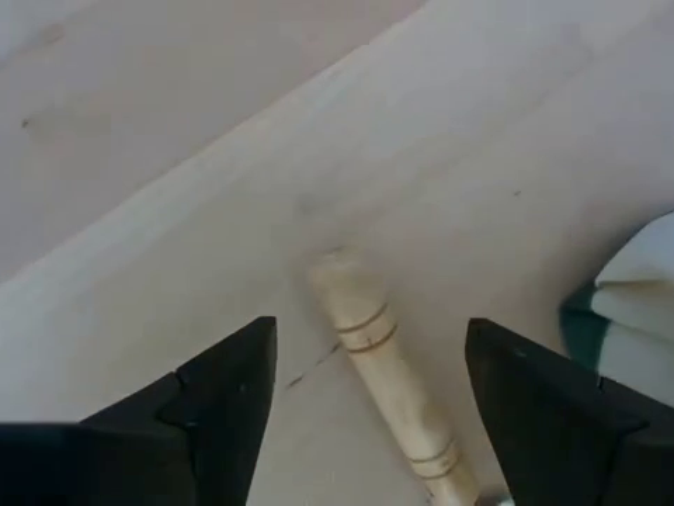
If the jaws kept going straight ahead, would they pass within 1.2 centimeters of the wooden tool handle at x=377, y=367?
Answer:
Nope.
